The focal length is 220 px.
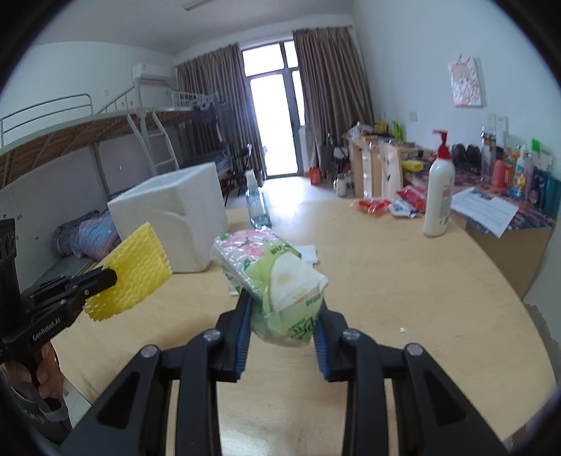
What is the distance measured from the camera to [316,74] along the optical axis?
8.730 ft

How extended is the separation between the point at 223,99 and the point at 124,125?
2001 millimetres

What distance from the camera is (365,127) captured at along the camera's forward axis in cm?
236.9

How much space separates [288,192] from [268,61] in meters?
2.457

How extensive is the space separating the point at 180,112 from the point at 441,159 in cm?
289.5

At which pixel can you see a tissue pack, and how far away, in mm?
[276, 277], 104 mm

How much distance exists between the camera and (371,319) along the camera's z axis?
221 mm

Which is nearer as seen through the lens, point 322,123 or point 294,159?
point 322,123

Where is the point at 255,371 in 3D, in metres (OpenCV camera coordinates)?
(-0.025, 0.135, 0.187)

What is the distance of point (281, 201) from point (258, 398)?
2.692 m

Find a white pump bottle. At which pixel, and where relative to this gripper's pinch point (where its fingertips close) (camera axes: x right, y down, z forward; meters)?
[438, 200], offset (0.273, -0.103, 0.167)

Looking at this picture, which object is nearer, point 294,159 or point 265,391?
point 265,391

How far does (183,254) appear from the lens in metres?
0.337

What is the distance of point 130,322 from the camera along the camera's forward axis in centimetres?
25.7

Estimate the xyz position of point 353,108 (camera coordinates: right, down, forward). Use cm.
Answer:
(117.4, -211.0, 287.8)

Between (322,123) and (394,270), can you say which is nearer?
(394,270)

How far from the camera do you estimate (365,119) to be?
2883mm

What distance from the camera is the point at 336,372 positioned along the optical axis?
0.207ft
